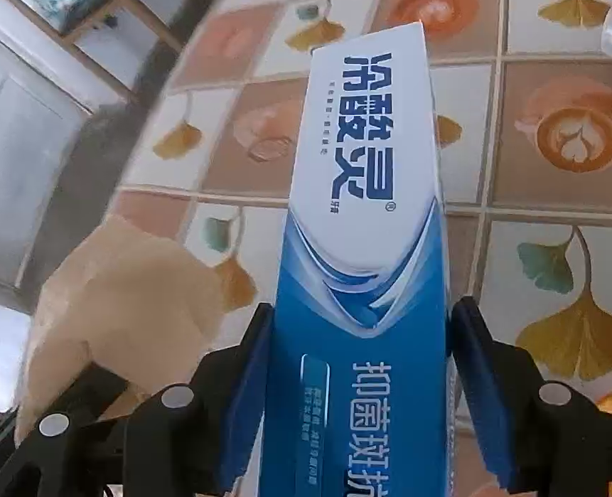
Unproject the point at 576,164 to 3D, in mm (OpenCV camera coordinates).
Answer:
(131, -39, 181)

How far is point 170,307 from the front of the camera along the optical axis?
0.172 m

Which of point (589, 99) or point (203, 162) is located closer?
point (589, 99)

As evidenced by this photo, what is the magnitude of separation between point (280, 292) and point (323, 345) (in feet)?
0.064

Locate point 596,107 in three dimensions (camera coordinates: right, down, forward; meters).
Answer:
(0.150, -0.071, 0.182)

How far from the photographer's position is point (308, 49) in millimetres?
310

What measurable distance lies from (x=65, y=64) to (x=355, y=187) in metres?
1.652

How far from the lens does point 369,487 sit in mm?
87

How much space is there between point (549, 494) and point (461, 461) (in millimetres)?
128

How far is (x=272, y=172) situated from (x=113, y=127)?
55.14 inches

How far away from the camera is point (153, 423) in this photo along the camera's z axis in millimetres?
75

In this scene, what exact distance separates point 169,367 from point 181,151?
208 mm

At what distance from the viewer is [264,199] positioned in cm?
27.4

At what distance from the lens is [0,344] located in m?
1.277

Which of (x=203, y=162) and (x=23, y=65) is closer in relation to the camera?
(x=203, y=162)

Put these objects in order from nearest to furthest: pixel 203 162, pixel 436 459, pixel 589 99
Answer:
pixel 436 459, pixel 589 99, pixel 203 162

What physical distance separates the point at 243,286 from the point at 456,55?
192 mm

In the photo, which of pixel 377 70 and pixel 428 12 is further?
pixel 428 12

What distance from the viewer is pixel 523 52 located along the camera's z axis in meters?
0.216

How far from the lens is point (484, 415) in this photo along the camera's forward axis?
82mm

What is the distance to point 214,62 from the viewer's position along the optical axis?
14.30 inches

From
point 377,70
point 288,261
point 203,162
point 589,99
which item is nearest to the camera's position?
point 288,261

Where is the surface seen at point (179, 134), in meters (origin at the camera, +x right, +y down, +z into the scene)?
(-0.106, -0.092, 0.342)
